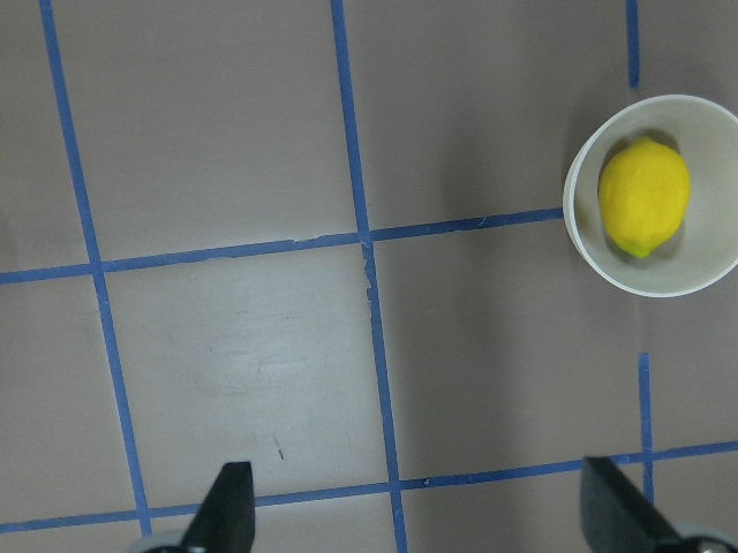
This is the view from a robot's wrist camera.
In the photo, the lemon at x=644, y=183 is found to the right of the gripper.
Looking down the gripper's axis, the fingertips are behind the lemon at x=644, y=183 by 263 millimetres.
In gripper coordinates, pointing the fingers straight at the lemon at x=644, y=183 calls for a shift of 194 millimetres right and 101 millimetres up.
